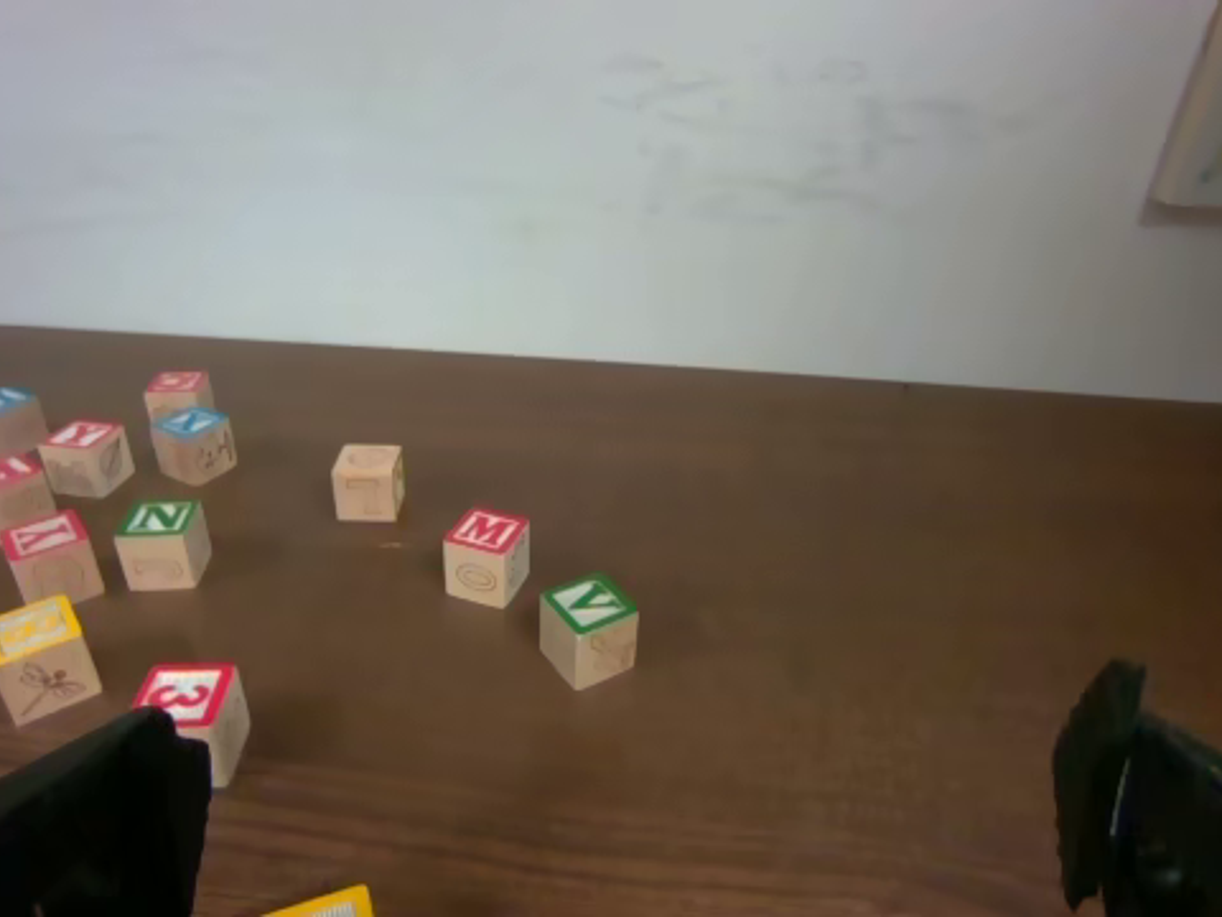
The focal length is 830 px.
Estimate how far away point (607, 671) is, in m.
0.338
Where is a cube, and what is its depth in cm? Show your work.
Position in the image: (586, 612)
Endpoints: (573, 584), (607, 677)
Apparent size = √((607 − 573)² + (677 − 584)²) = 99 px
True size ≈ 4.0 cm
Depth = focal length × true size / apparent size = 830 × 4.0 / 99 = 33.5 cm
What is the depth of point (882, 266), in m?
0.578
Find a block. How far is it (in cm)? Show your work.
Position in the image: (31, 640)
Endpoints: (21, 610), (56, 708)
Apparent size = √((56 − 21)² + (708 − 610)²) = 104 px
True size ≈ 4.0 cm
Depth = focal length × true size / apparent size = 830 × 4.0 / 104 = 31.9 cm
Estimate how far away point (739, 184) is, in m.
0.557
